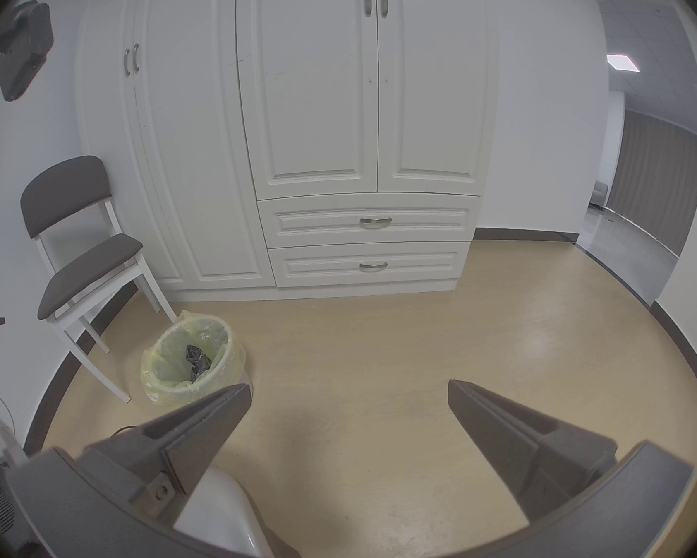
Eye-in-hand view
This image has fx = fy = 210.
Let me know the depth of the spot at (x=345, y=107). 51 cm.
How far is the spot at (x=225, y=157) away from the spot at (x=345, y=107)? 39 cm.
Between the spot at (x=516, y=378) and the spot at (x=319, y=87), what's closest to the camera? The spot at (x=319, y=87).
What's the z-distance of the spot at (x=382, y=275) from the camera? 86 cm.
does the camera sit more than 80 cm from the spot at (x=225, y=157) No.
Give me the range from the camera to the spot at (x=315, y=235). 74 cm.
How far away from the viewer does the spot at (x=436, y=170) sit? 62 cm.
